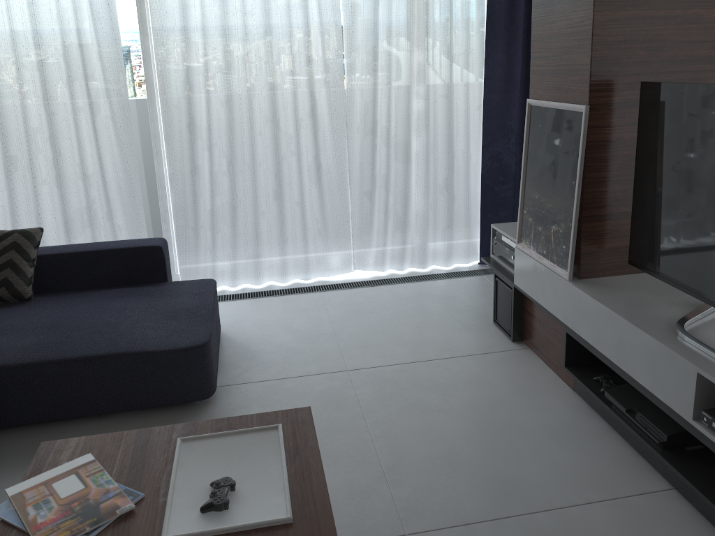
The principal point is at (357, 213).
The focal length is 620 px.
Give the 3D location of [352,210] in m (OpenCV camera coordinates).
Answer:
(-0.03, -0.02, 4.03)

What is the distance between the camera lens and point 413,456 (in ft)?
7.34

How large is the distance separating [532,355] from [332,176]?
1690 millimetres

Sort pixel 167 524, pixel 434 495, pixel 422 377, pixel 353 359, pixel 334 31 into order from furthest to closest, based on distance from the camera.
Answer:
pixel 334 31
pixel 353 359
pixel 422 377
pixel 434 495
pixel 167 524

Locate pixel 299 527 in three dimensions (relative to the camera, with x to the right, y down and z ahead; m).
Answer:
(-0.14, 0.74, 1.45)

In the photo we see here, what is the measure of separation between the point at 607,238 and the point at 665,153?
0.46m

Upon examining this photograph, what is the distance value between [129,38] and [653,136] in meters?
2.94

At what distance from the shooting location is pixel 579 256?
250cm

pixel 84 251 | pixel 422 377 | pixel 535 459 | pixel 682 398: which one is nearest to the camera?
pixel 682 398

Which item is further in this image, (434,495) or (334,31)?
(334,31)

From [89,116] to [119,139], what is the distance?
206 mm

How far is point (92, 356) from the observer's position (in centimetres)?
246

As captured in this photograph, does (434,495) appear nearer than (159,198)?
Yes

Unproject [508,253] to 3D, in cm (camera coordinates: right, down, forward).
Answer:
(78, 21, 320)

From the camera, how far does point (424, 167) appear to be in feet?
13.2

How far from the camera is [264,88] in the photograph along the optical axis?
12.4ft

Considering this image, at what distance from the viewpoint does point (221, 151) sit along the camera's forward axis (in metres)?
3.82

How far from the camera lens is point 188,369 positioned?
255cm

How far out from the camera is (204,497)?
156cm

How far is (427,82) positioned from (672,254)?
2.10 metres

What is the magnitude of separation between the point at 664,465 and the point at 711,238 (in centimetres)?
78

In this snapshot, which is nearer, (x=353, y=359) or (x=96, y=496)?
(x=96, y=496)

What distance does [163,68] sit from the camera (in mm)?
3605
